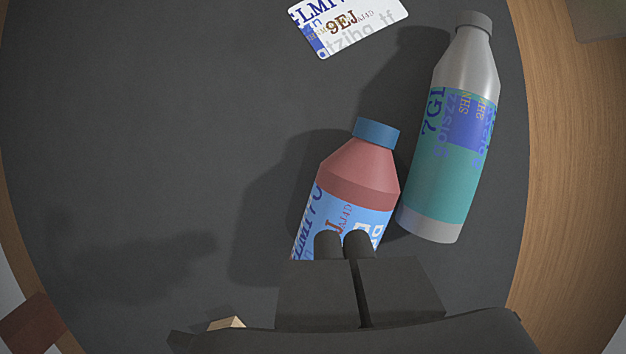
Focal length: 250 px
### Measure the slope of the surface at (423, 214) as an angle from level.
about 40 degrees

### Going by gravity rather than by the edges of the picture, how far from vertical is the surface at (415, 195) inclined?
about 26 degrees

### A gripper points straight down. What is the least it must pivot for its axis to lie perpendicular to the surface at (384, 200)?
about 30 degrees

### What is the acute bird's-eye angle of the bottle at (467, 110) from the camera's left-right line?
about 77 degrees

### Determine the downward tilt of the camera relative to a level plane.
about 77 degrees

